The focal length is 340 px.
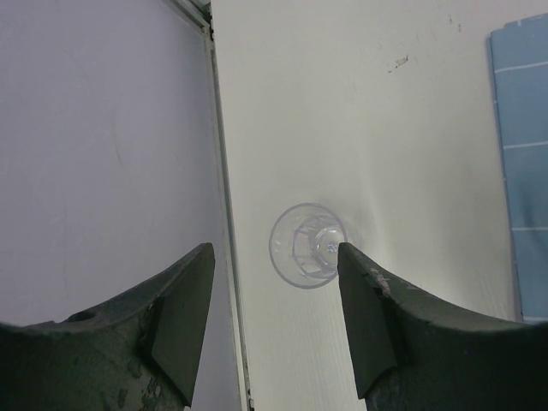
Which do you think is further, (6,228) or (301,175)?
(301,175)

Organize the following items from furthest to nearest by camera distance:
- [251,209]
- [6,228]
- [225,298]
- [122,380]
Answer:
[225,298] → [251,209] → [6,228] → [122,380]

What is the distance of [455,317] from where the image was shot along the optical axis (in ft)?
0.23

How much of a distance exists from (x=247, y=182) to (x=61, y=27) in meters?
0.29

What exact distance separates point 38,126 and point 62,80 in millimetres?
69

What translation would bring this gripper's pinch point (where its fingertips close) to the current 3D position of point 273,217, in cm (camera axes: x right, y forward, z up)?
(-0.5, 30.9, 0.1)

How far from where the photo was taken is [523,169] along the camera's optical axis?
1.069ft

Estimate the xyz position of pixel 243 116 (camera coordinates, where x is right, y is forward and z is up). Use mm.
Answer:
(-54, 509, 135)

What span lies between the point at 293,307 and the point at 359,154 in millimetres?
210

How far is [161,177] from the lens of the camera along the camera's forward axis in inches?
18.43

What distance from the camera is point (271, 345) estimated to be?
1.422ft

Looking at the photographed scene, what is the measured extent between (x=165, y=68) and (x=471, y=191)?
468mm

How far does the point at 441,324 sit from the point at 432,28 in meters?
0.43

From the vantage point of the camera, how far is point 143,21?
19.86 inches

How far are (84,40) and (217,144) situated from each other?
0.24 meters

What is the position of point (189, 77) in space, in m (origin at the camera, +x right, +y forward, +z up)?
(-0.156, 0.578, 0.221)

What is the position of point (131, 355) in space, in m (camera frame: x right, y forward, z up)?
(-0.029, 0.065, -0.030)

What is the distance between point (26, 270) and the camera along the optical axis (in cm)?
29.8

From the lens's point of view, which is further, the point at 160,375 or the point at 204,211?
the point at 204,211

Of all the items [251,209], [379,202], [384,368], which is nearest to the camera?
[384,368]

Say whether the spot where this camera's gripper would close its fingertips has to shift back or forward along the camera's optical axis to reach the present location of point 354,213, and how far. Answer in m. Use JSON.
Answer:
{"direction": "forward", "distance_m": 0.254}

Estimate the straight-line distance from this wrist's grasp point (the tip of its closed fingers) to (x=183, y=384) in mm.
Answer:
66

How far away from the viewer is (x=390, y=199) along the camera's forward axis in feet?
1.26

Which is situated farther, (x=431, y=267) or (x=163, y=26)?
(x=163, y=26)

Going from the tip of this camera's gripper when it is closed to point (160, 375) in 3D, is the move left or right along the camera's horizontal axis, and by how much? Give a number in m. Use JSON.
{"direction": "left", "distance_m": 0.027}

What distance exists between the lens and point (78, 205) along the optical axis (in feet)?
1.16

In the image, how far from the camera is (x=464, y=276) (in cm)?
33.8
